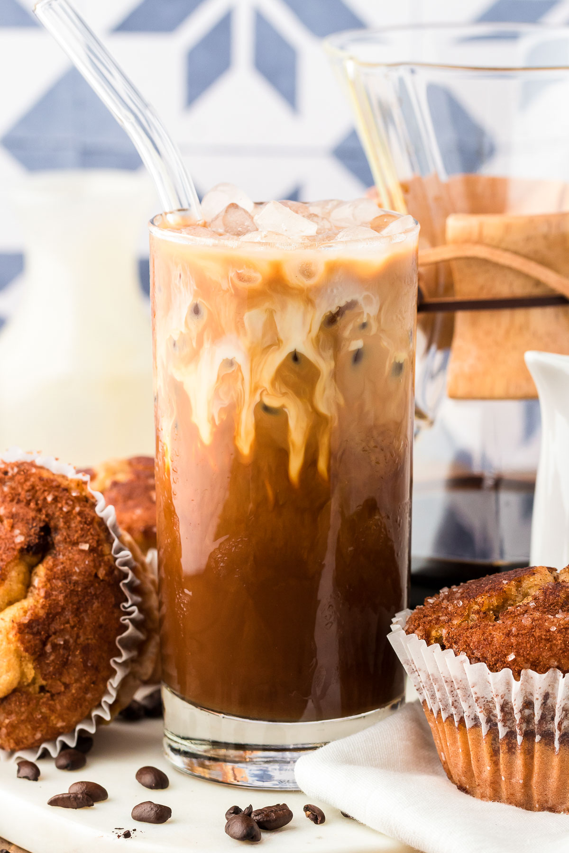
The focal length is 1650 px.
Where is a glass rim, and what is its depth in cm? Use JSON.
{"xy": [281, 247], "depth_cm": 39.3}
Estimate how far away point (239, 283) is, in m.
0.396
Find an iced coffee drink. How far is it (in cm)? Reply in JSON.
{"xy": [279, 472], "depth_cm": 40.5}
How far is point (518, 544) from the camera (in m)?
0.510
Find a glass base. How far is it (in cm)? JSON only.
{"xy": [249, 743], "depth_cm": 41.5}
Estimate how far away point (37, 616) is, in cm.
41.7
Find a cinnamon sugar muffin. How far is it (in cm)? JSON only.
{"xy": [130, 495], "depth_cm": 49.7}
